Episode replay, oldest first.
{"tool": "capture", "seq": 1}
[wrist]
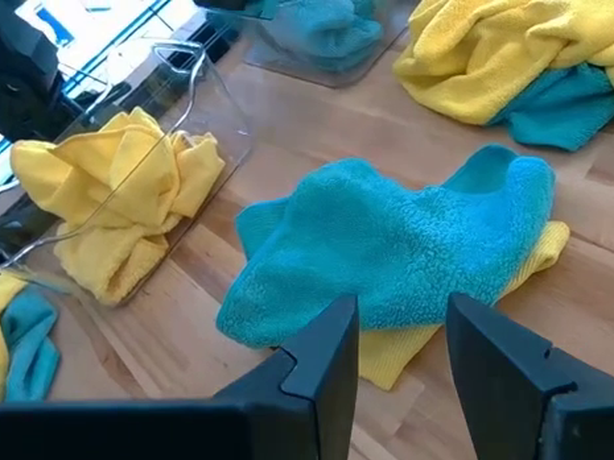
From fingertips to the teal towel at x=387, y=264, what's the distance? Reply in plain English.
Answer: About 0.152 m from the teal towel at x=387, y=264.
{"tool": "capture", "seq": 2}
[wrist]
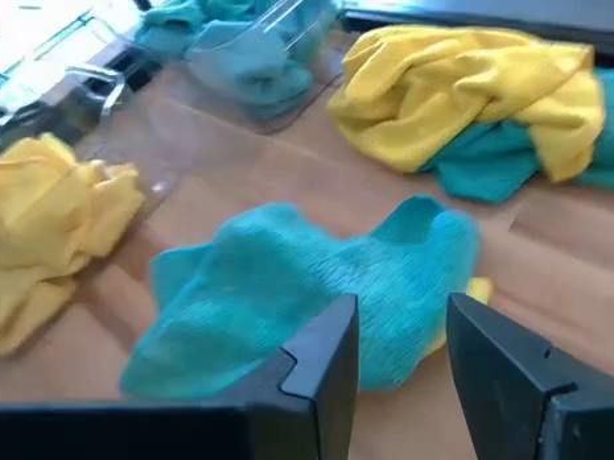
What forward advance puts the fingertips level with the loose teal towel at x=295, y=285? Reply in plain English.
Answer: Roughly 0.138 m.
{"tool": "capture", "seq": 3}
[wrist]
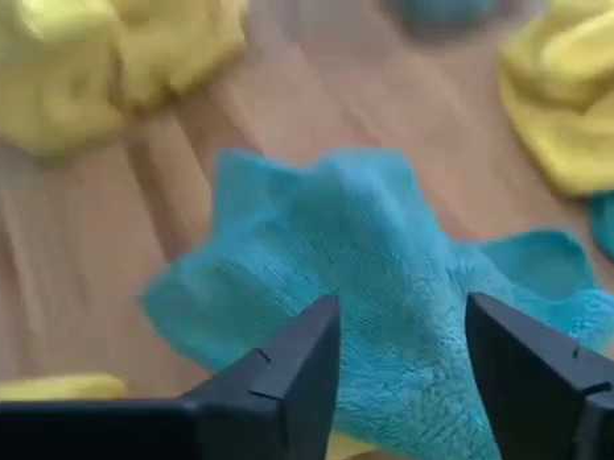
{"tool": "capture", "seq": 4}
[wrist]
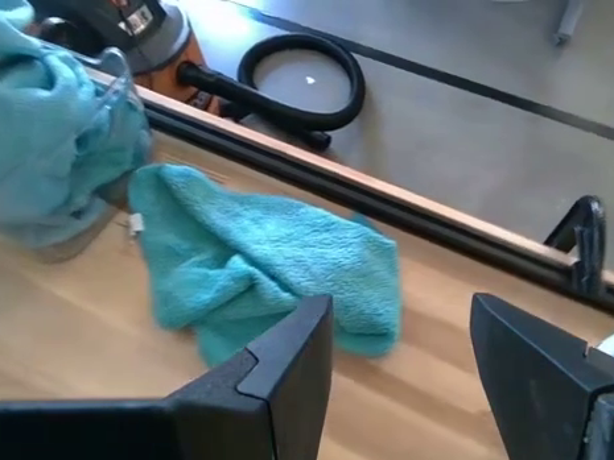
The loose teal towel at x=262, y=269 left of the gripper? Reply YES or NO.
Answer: YES
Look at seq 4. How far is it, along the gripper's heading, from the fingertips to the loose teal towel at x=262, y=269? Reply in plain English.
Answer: Around 0.213 m forward.
